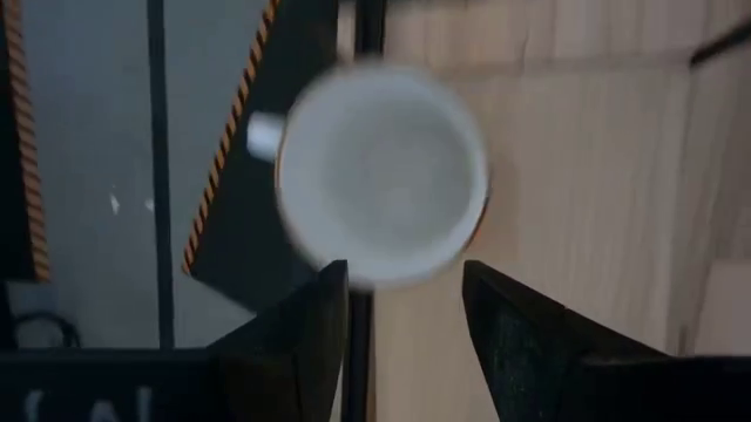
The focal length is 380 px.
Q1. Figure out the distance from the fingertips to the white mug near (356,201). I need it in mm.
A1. 58mm

